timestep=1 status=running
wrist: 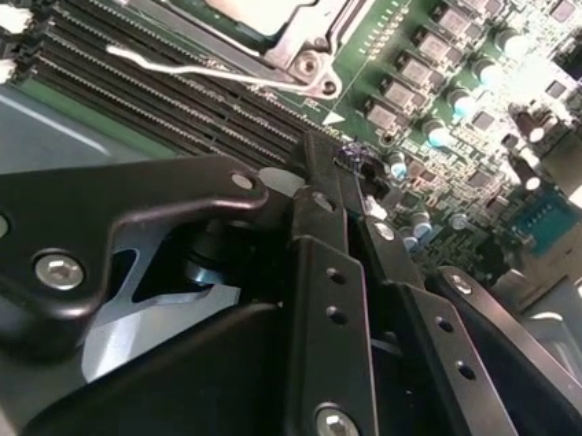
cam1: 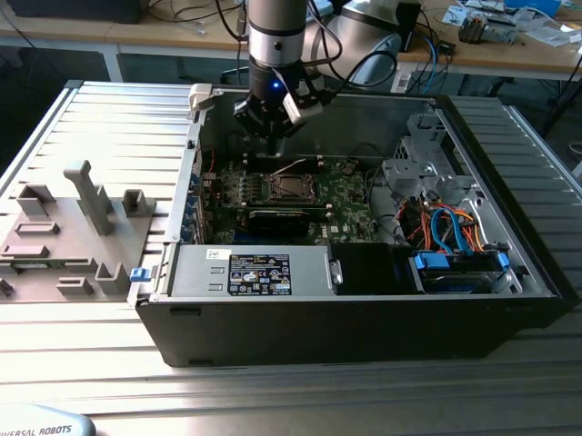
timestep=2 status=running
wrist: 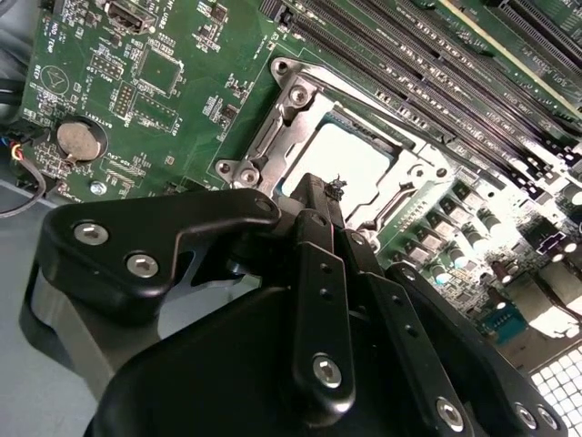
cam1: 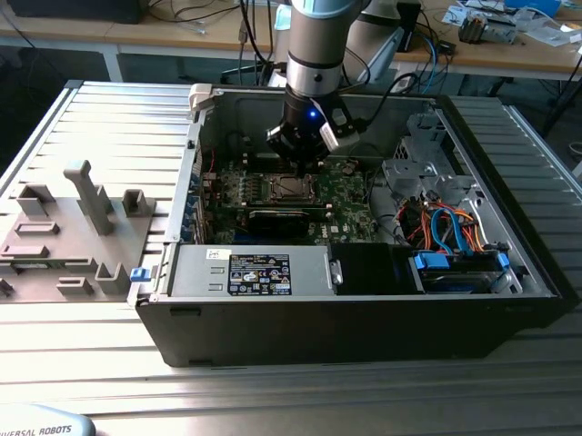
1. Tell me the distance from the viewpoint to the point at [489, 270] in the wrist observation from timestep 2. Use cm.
around 21.6 centimeters
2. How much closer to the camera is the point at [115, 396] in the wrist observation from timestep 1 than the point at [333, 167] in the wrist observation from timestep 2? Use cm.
10.9 centimeters
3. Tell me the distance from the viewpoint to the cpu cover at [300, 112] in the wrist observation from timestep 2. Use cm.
around 15.9 centimeters
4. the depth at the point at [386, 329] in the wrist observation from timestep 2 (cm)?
around 8.2 centimeters
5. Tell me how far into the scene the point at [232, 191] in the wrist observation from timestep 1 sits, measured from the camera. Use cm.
around 10.6 centimeters
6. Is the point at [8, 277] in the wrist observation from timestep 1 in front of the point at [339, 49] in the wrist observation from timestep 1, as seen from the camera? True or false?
true
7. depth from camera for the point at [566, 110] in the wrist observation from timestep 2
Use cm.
around 16.1 centimeters
